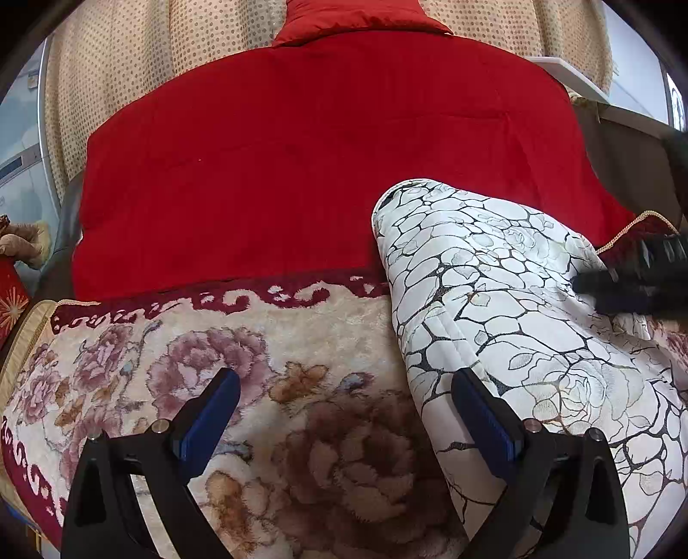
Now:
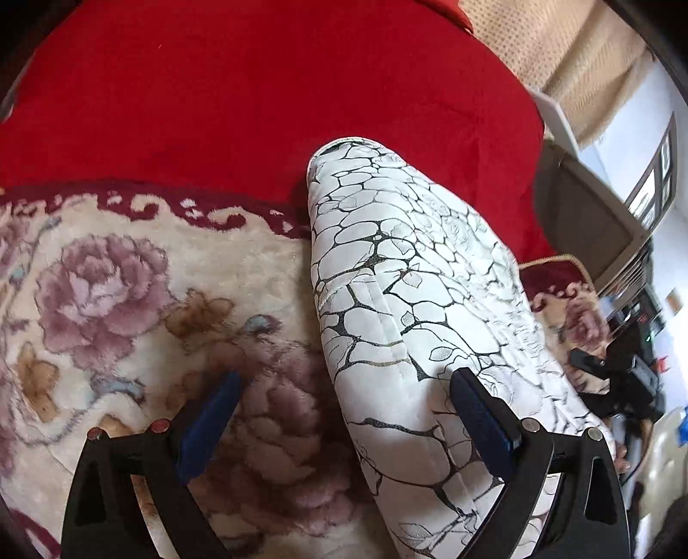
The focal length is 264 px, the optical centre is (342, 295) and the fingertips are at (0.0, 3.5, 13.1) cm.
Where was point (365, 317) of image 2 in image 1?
[442, 348]
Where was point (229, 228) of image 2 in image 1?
[315, 302]
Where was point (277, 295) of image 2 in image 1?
[367, 352]
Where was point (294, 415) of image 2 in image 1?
[389, 458]
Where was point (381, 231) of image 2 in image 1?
[442, 263]
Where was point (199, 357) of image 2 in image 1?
[301, 418]
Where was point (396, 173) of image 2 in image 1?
[447, 203]
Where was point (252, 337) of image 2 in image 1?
[347, 394]
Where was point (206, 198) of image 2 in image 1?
[290, 281]
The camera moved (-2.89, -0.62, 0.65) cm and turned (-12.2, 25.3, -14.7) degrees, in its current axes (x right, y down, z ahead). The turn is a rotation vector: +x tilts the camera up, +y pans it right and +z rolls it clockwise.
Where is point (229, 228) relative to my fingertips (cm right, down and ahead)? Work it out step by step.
In image 1: (315, 302)
Lens distortion: too large to triangulate
Depth ≈ 22.3 cm
Right of the camera ≈ -10.5 cm
Down from the camera ≈ -6.2 cm
From the fingertips = (right, down, depth) - fingertips = (-10.5, -6.2, 22.3) - (0.0, 3.5, 13.1) = (-10.5, -9.7, 9.2) cm
Between the fingers? no
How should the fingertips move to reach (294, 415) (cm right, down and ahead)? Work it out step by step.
In image 1: (389, 458)
Lens distortion: too large to triangulate
Depth ≈ 13.9 cm
Right of the camera ≈ -2.7 cm
Down from the camera ≈ 6.9 cm
From the fingertips = (right, down, depth) - fingertips = (-2.7, 6.9, 13.9) - (0.0, 3.5, 13.1) = (-2.7, 3.4, 0.8) cm
Between the fingers? no
